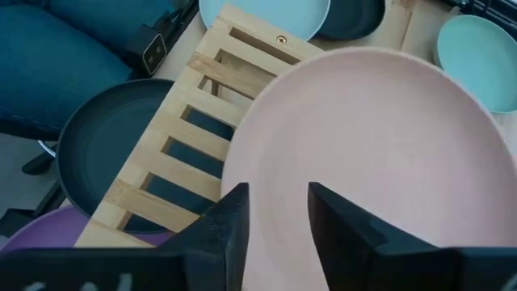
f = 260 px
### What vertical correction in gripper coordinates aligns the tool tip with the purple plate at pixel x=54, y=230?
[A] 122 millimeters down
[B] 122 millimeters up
A

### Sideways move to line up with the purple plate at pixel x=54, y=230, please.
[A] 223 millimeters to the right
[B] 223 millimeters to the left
B

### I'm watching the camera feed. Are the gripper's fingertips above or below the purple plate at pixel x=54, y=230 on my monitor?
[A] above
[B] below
A

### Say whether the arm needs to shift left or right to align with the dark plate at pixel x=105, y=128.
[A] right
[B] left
B

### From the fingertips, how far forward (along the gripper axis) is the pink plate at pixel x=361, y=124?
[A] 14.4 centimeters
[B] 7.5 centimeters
B

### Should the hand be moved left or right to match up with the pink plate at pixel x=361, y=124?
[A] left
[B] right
B

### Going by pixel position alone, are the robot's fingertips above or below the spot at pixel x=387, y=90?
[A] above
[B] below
B

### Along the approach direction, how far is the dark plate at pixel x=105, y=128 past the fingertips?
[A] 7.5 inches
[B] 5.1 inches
A

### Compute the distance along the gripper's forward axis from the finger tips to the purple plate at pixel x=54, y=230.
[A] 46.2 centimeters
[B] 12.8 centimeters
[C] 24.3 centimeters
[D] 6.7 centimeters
B

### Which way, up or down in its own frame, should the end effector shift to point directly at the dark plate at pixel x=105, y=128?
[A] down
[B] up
A

